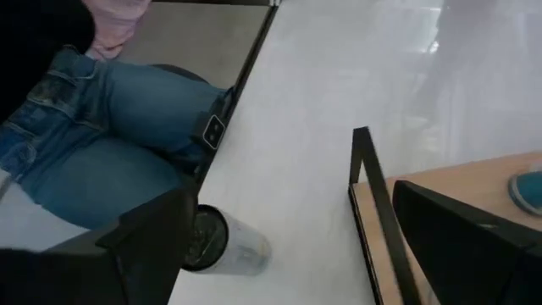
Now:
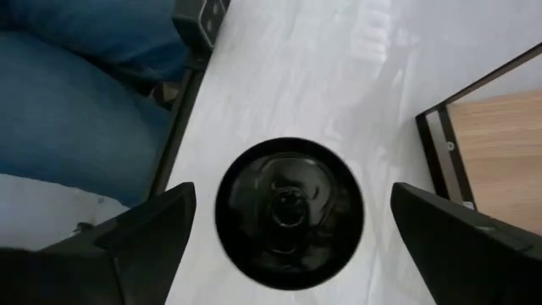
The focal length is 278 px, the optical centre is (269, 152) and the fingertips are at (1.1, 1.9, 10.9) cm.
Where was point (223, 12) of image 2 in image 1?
[223, 128]
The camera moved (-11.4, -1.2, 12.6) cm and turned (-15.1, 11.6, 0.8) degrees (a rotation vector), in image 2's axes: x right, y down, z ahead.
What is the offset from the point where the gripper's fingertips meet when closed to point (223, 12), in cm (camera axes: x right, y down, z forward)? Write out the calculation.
In image 1: (223, 128)
Lens distortion: small
With the camera's turn undone = (223, 128) rotated by (15.1, -11.6, -0.8) degrees = (156, 48)
Shift in x = 156 - 223 = -67 px
Pixels from centre = 156 - 269 = -113 px
Depth = (focal length × move right - pixels from centre × move ahead) / shift = (278 × (-11.4) - (-113) × 12.6) / (-67) = (-3169.2 - (-1423.8)) / (-67) = -1745.4 / (-67) = 26.1 cm
Right of the camera = (x - centre x) × depth / focal length = (223 - 269) × 26.1 / 278 = -4.3 cm
Down from the camera = (y - centre y) × depth / focal length = (12 - 152) × 26.1 / 278 = -13.1 cm
Offset = (right, down, depth) - fingertips = (-4.3, -13.1, 26.1) - (1.1, 1.9, 10.9) = (-5.4, -15.0, 15.2) cm
Would the fingertips close on that exact spot? no
